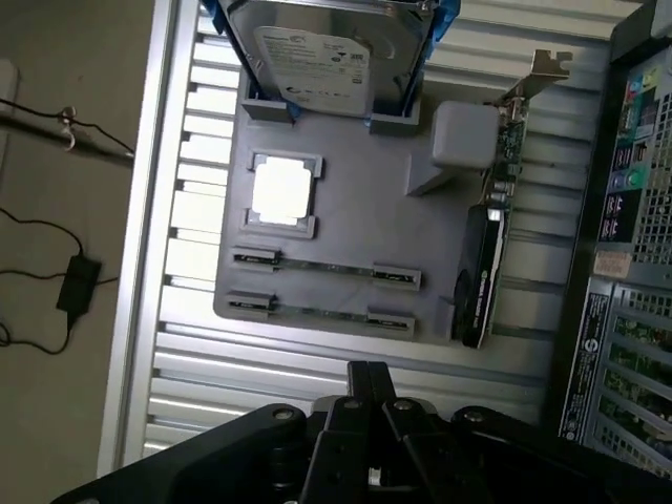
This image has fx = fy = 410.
Let me know the depth of the hard drive near [326, 53].
[A] 22 centimetres
[B] 38 centimetres
[C] 65 centimetres
[D] 110 centimetres
Answer:
[A]
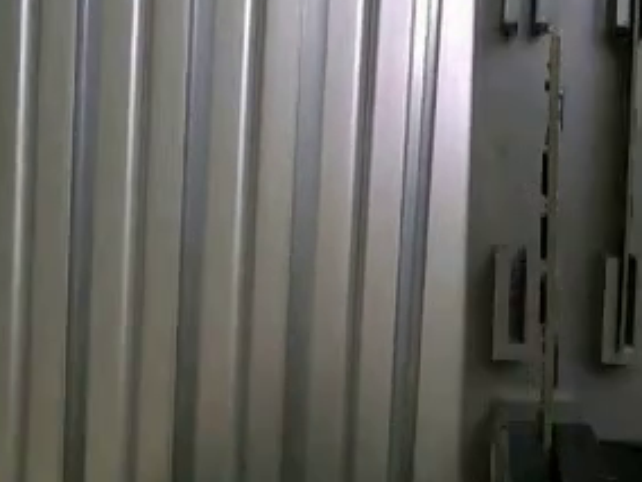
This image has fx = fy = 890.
Let me know the depth of the surface at [322, 302].
[A] 32 centimetres
[B] 60 centimetres
Answer:
[A]
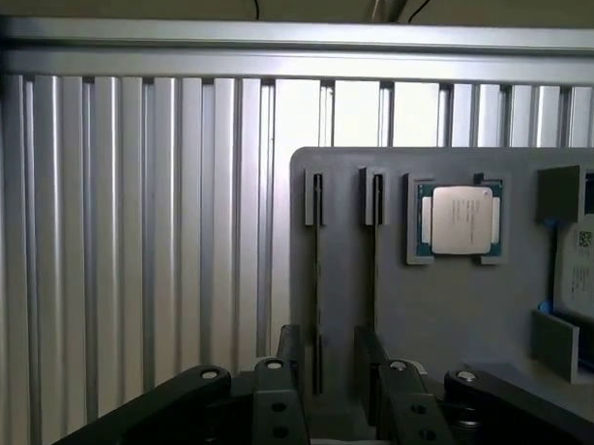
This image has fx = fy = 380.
Let me know the depth of the grey holder plate near [442, 321].
[A] 12 centimetres
[B] 25 centimetres
Answer:
[B]
